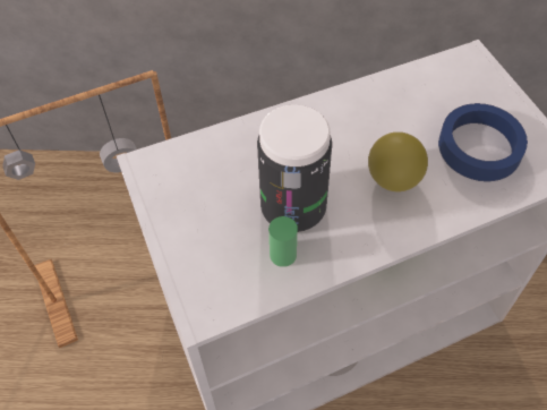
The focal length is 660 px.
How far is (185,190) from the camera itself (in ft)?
2.449

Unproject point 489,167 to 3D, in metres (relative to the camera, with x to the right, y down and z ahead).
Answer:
(0.244, -0.043, 0.728)

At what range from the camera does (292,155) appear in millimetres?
604

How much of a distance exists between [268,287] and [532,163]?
347 mm

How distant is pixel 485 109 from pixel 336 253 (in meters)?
0.262

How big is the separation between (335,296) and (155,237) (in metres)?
0.242

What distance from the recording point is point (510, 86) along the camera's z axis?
2.714 feet

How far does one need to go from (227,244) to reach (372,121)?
0.787 feet

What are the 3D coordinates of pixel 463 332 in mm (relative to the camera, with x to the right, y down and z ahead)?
(313, 210, 1077)

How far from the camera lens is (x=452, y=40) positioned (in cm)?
138.5

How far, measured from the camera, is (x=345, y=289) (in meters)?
0.826

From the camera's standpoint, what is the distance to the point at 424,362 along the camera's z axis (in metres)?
1.061

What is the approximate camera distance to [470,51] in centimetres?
86.3

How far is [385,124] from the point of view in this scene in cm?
79.6

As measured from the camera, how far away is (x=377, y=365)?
1.051m

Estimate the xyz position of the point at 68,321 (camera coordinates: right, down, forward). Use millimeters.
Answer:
(-331, 187, 1103)
